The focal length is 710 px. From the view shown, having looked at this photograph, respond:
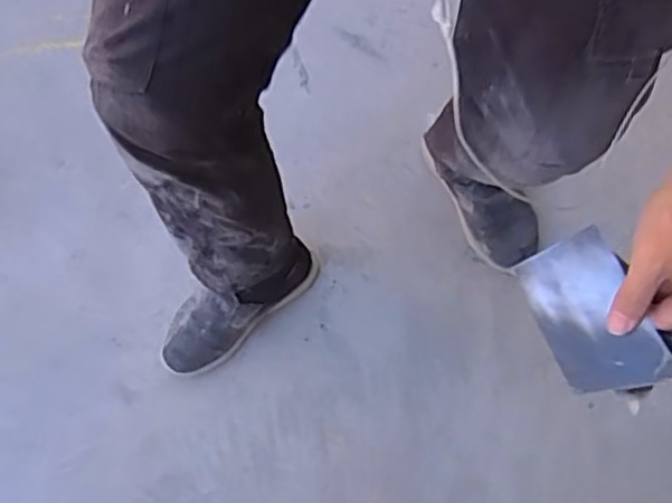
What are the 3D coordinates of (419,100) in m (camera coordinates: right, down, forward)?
(0.137, -0.249, 1.185)

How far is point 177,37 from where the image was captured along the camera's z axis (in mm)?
596

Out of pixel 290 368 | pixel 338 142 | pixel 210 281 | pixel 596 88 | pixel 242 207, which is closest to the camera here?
pixel 596 88

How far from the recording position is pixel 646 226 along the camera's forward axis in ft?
1.612

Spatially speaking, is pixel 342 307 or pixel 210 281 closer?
pixel 210 281

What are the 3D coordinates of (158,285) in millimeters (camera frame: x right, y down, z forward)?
(-267, 51, 1062)

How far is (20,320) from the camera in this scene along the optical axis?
1053 millimetres

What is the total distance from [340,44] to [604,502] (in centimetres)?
82.4

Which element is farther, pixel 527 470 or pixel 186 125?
pixel 527 470

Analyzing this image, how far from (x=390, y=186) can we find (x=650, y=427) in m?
0.501

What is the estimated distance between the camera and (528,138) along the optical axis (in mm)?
668

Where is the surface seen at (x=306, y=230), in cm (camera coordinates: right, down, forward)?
(-4.5, -3.2, 110.4)

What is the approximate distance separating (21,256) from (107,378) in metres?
0.250

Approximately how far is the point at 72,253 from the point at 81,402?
0.232 m

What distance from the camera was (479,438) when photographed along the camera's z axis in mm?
997

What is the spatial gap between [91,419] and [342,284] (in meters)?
0.409

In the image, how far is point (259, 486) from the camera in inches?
38.26

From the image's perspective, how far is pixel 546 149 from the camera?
663mm

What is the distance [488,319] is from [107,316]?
561mm

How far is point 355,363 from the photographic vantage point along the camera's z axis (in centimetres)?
103.3

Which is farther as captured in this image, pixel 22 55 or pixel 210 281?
pixel 22 55

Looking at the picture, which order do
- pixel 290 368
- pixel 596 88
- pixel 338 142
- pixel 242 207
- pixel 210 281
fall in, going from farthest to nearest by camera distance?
pixel 338 142 → pixel 290 368 → pixel 210 281 → pixel 242 207 → pixel 596 88

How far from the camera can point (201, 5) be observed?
597 mm
